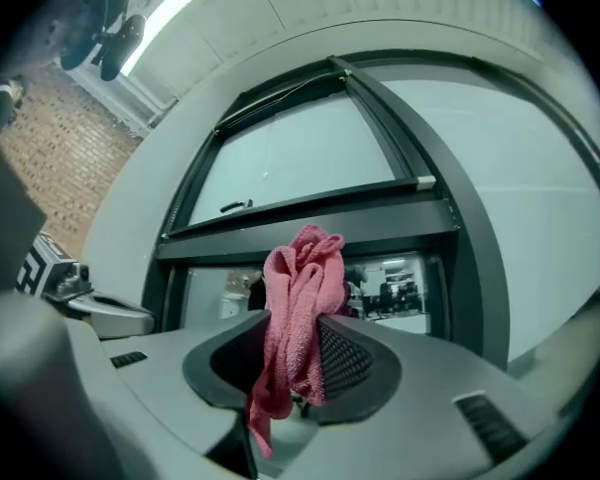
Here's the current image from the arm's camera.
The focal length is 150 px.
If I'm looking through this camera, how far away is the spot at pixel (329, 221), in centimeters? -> 24.8 centimeters.
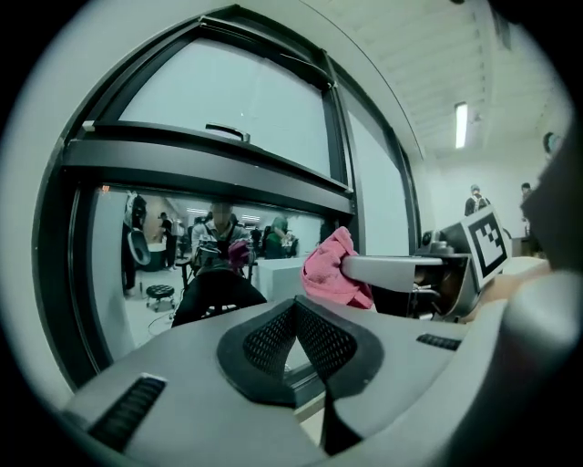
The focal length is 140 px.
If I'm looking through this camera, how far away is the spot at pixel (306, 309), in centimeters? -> 8.9 centimeters.
